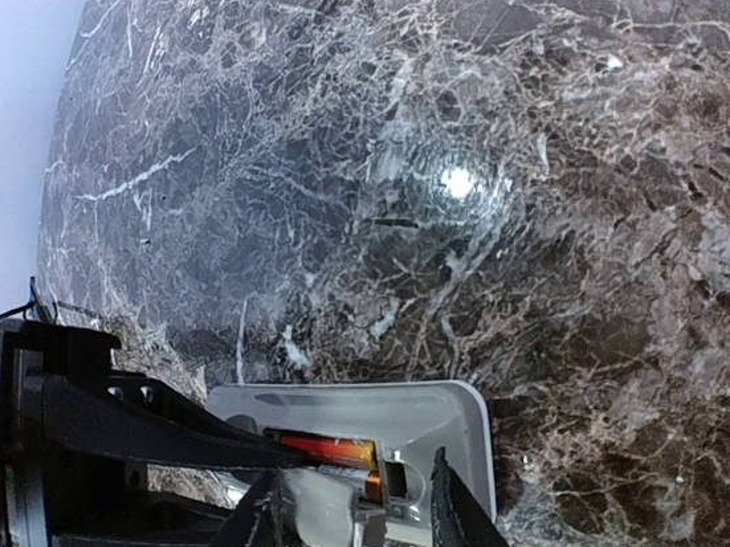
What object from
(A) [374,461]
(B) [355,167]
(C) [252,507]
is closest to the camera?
(C) [252,507]

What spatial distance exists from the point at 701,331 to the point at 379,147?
112 millimetres

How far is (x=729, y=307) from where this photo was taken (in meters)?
0.081

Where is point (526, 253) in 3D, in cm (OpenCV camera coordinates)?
(4.3, -0.5, 11.6)

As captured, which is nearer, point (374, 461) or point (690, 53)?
point (690, 53)

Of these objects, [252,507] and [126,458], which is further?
[126,458]

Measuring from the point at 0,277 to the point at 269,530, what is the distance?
0.782 m

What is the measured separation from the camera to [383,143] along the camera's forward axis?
147mm

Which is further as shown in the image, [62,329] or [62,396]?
[62,329]

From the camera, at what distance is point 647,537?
0.089m

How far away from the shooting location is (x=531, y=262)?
0.377 feet

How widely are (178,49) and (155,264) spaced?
0.144 m

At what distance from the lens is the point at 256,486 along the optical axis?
0.272 ft

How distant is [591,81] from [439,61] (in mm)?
50

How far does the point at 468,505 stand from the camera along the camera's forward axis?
0.250 feet

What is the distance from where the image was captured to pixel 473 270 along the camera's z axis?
0.126 m

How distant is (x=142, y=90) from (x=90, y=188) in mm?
135

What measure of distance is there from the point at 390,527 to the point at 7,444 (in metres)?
0.125

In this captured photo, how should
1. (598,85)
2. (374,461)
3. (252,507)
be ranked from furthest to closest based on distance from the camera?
(374,461) > (598,85) > (252,507)

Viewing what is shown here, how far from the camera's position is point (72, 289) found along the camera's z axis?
16.30 inches

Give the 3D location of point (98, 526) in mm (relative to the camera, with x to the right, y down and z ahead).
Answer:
(-86, 83, 114)

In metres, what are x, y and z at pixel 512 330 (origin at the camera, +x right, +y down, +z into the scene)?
(0.040, 0.016, 0.118)

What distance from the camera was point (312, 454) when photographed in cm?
13.6
